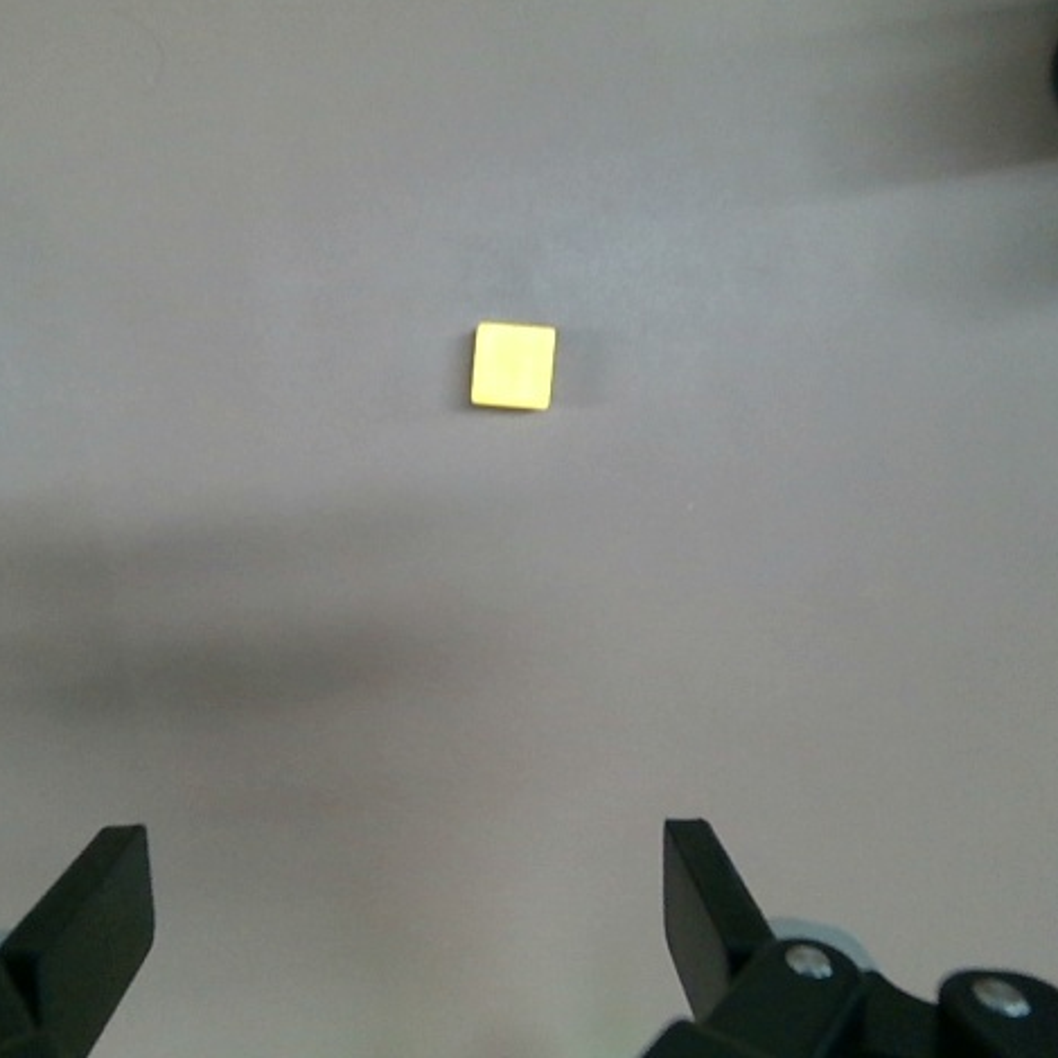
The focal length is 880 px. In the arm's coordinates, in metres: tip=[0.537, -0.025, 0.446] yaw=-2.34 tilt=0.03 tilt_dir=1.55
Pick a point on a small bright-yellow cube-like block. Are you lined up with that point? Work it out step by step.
Small bright-yellow cube-like block: pixel (513, 375)
Going straight down, the gripper lands at: (459, 517)
Offset right in the image ≈ 0.037 m
Offset up in the image ≈ 0.096 m
Image right, in the arm's axes = (cos(yaw), sin(yaw)) = (cos(-2.34), sin(-2.34)) = (-0.696, -0.718)
Image up, in the arm's axes = (-sin(yaw), cos(yaw)) = (0.718, -0.696)
Move = offset right × image right + offset up × image up = 0.037 × (-0.696, -0.718) + 0.096 × (0.718, -0.696) = (0.043, -0.093) m
New position = tip + move = (0.537, -0.025) + (0.043, -0.093) = (0.580, -0.118) m
Distance to move = √(0.043² + (-0.093)²) = 0.102 m
Lined up (within 0.02 m)? 0.102 ≥ 0.02, so no
